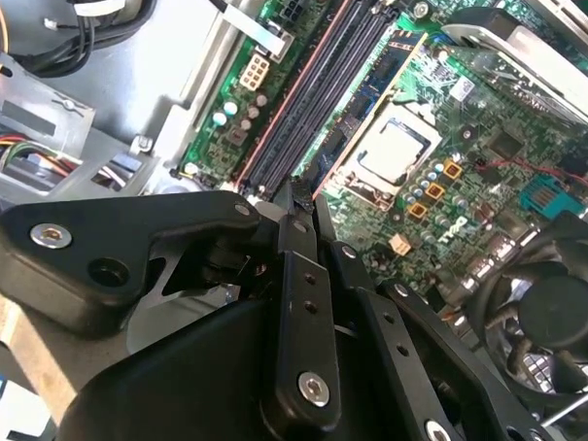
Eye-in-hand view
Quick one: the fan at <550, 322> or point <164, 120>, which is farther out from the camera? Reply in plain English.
Point <164, 120> is further.
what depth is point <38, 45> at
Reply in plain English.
Estimated at 23.5 cm.
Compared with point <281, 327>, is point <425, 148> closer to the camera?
No
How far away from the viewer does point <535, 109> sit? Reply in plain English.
Looks like 23.0 cm.
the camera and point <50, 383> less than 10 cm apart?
Yes
